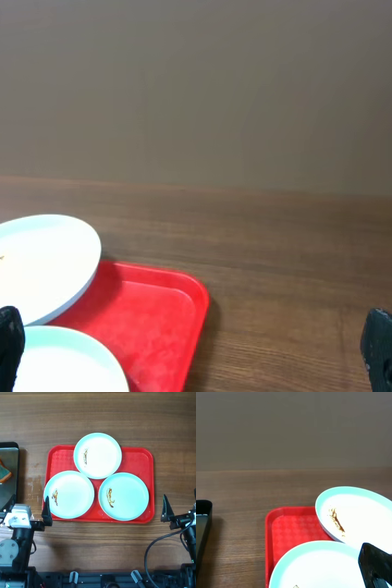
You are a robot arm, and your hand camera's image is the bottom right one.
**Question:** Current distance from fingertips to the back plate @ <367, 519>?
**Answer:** 347 millimetres.

